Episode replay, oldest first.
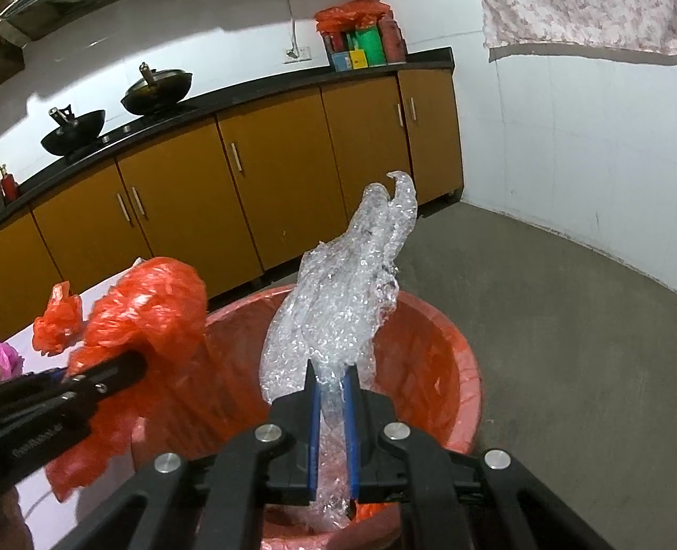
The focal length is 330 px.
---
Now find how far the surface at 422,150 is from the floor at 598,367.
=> about 46.9 inches
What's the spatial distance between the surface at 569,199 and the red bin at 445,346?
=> about 52.0 inches
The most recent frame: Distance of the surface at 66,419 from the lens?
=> about 3.1 inches
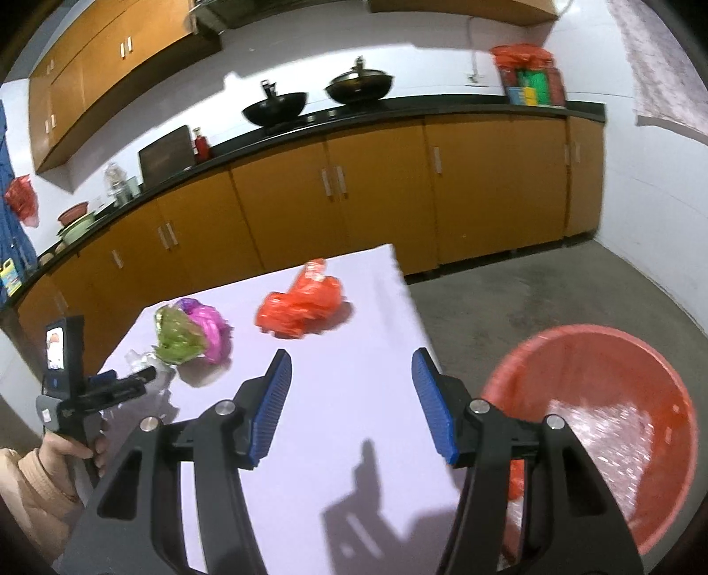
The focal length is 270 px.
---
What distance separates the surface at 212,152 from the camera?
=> about 51.3 inches
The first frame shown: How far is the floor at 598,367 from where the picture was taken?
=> about 25.6 inches
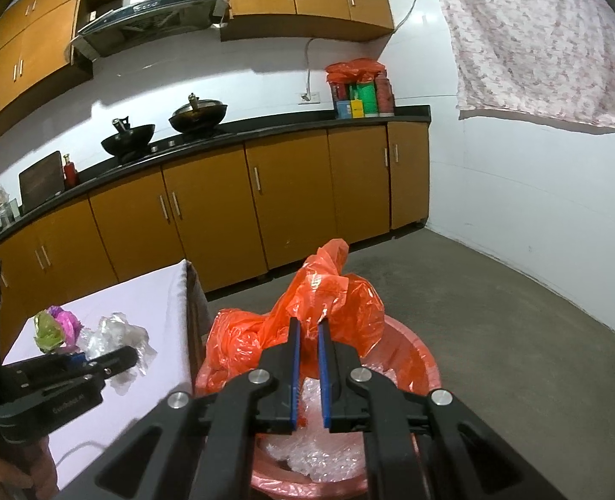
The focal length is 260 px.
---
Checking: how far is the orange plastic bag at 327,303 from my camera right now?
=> about 4.9 inches
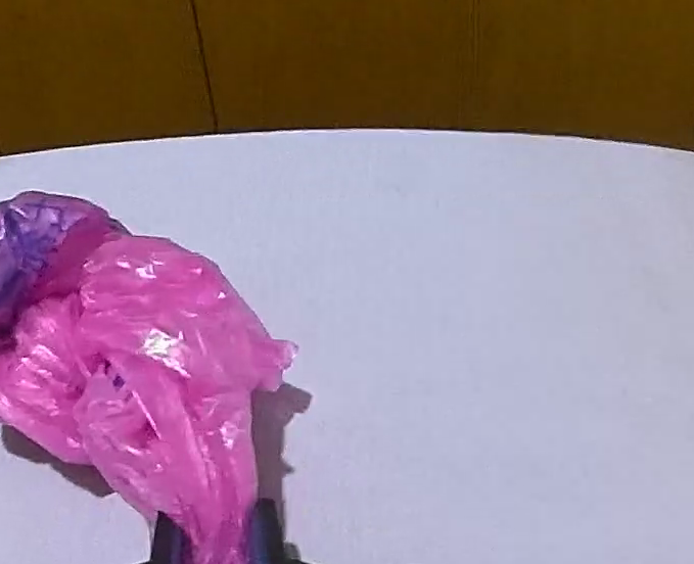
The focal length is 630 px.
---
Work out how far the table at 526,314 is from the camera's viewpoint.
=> about 7.7 inches
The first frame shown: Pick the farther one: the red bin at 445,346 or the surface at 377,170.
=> the surface at 377,170
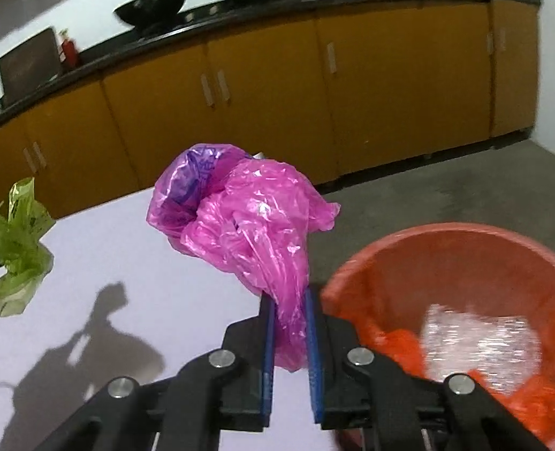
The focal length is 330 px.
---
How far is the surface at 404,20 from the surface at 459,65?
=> about 12.5 inches
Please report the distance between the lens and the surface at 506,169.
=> about 47.1 inches
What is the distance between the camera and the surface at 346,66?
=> about 41.2 inches
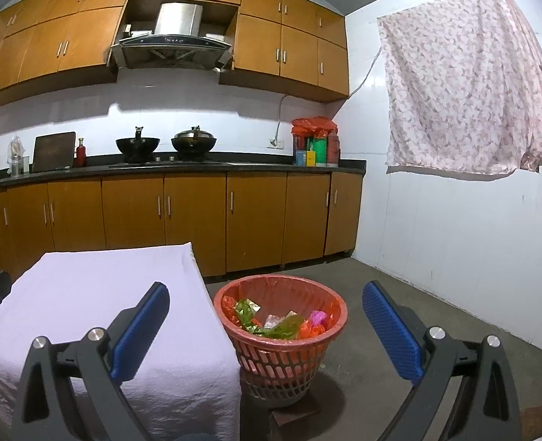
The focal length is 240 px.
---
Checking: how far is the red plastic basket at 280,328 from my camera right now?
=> about 16.8 inches
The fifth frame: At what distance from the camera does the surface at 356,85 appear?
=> about 43.0 inches
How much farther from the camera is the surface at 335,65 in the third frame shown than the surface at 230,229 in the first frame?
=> 14.4 inches
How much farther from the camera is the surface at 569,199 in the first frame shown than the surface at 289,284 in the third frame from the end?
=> 35.7 inches
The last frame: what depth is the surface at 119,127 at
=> about 57.3 inches
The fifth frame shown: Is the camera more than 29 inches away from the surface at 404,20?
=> yes
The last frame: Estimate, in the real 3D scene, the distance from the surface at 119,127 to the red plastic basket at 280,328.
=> about 72.4 inches
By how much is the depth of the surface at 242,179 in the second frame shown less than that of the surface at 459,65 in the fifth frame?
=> 6.0 inches
